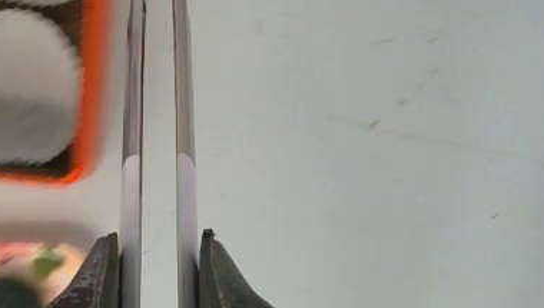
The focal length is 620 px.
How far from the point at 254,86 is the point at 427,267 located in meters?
0.150

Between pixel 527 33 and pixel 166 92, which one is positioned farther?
pixel 527 33

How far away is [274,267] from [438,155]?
118 millimetres

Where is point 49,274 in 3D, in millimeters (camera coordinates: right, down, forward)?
(-133, 72, 351)

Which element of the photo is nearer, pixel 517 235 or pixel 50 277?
pixel 50 277

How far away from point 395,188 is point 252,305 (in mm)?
292

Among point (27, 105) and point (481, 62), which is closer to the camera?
point (27, 105)

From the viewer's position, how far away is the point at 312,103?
37.6 cm

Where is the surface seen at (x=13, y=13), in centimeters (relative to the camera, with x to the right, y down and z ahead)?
(-14.5, -7.9, 33.1)

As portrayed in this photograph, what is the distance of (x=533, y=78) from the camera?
1.297 feet

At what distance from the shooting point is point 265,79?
0.372 metres

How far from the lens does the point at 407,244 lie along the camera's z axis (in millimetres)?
386

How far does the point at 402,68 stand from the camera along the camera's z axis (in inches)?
15.11

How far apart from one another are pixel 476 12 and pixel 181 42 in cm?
17.4

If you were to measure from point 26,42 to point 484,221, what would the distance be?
11.40 inches

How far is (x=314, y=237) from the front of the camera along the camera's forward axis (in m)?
0.378

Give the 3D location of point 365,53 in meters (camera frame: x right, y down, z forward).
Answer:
(0.053, -0.058, 0.380)

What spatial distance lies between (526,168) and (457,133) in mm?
46

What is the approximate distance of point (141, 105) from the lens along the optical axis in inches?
14.18

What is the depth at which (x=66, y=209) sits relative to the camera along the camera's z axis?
1.166ft

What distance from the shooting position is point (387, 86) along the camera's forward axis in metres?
0.383
